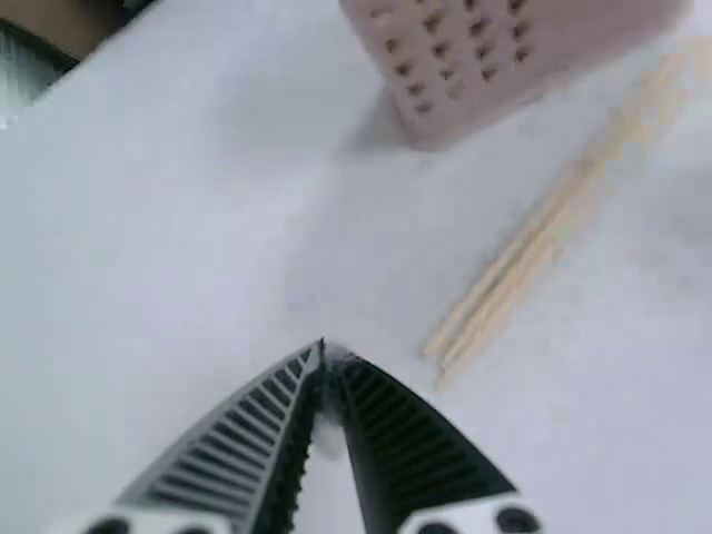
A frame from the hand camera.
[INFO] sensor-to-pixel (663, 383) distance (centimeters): 18.8
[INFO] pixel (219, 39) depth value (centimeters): 35.3
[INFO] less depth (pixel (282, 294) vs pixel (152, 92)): pixel (282, 294)
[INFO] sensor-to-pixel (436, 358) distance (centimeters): 22.6
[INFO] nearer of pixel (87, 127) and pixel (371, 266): pixel (371, 266)
